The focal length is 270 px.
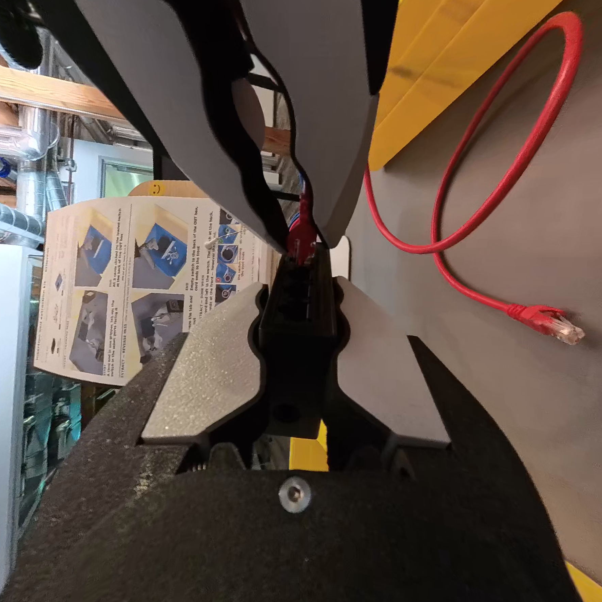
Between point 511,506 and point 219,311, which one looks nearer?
point 511,506

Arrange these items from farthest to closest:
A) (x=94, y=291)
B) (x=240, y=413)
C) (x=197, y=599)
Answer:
1. (x=94, y=291)
2. (x=240, y=413)
3. (x=197, y=599)

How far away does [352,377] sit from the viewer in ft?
0.254

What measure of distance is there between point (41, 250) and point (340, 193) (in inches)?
154.02

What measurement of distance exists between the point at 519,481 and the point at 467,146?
0.271 meters

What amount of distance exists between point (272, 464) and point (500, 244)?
4.722 metres

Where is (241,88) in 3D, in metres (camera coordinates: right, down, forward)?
(-0.023, -0.082, 0.106)

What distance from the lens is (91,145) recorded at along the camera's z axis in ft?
11.390

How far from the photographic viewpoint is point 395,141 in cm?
30.0

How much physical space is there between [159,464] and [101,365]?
448mm

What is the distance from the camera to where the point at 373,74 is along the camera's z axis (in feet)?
0.226

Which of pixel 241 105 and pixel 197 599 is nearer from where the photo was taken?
pixel 197 599

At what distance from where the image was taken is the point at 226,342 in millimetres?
89

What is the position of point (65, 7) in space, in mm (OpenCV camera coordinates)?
(-60, -74, 69)

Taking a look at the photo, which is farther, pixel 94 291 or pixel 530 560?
pixel 94 291

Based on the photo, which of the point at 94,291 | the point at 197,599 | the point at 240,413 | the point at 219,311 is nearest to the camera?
the point at 197,599

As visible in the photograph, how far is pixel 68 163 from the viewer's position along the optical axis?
10.709ft

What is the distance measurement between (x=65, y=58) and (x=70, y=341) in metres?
3.989

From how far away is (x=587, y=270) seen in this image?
159 mm

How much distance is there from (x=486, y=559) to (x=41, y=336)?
656mm

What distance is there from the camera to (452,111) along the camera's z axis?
10.14 inches

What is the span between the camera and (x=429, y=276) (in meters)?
0.274

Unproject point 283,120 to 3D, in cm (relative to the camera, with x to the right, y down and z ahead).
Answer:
(-29.5, -288.9, 439.5)
